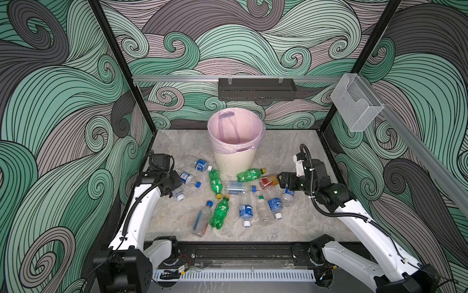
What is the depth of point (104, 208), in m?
0.795
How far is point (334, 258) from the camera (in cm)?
59.0
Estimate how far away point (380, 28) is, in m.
0.776
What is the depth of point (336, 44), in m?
0.853
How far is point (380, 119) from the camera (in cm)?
79.9
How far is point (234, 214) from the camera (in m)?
0.864
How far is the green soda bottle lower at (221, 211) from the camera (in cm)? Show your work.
Endpoints: (213, 227), (229, 195)
Actual size ≈ 16.4 cm
Apparent size = √((229 − 213)² + (227 − 195)²) = 36 px
Focal length ≈ 180 px
Depth = focal length × actual size ÷ apparent size = 180 × 16.4 ÷ 36 = 82.0 cm
